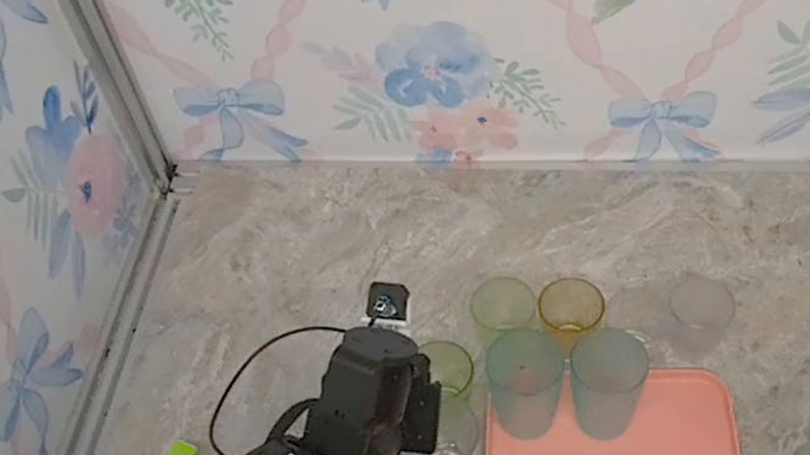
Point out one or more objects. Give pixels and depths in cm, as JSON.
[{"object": "bright green glass", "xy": [450, 361], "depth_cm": 96.5}, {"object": "clear textured cup", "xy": [705, 303], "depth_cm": 100.9}, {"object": "amber yellow cup", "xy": [584, 302], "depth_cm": 103.7}]
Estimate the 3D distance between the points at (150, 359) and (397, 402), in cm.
51.3
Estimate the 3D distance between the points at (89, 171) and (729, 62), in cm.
81.2
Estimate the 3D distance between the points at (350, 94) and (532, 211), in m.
0.29
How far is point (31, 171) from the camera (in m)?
0.98
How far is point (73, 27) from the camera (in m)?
1.06
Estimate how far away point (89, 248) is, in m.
1.11
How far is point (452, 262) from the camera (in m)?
1.15
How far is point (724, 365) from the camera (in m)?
1.05
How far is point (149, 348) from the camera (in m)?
1.06
